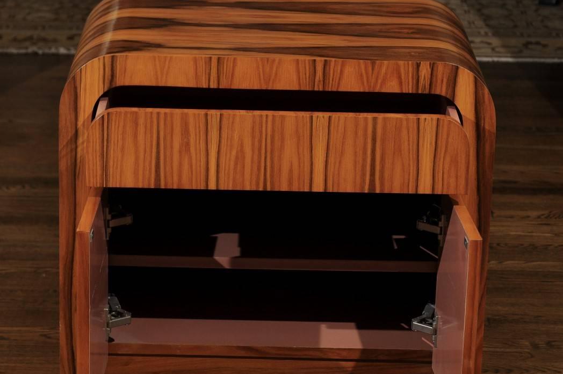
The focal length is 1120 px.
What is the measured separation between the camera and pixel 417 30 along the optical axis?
1687 mm

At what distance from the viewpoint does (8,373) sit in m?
1.81

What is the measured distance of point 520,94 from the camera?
137 inches

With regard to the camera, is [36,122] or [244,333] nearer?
[244,333]

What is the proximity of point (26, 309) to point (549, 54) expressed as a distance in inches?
96.4

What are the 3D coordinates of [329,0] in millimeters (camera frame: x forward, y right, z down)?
(1874, 79, -310)

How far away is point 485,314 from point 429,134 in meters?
0.70

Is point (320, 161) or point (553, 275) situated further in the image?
point (553, 275)

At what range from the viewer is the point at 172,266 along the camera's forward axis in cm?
179

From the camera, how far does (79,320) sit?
1.38 m

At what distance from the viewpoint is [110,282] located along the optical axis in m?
1.89

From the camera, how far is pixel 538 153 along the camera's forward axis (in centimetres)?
297

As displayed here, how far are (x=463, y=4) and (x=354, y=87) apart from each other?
126 inches

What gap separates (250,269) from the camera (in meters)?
1.95

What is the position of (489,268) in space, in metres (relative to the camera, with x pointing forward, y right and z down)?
(2.25, 0.42, 0.16)

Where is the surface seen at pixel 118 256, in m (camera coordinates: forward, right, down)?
(1.72, -0.25, 0.11)

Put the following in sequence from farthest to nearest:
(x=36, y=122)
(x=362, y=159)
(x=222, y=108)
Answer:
(x=36, y=122) > (x=222, y=108) > (x=362, y=159)

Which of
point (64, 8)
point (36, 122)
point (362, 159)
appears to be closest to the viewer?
point (362, 159)

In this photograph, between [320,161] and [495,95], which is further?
[495,95]

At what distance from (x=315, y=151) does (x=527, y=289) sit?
0.85 m

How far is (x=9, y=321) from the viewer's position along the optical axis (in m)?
1.99

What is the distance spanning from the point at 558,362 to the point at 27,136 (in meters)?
1.67

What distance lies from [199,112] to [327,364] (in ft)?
1.57
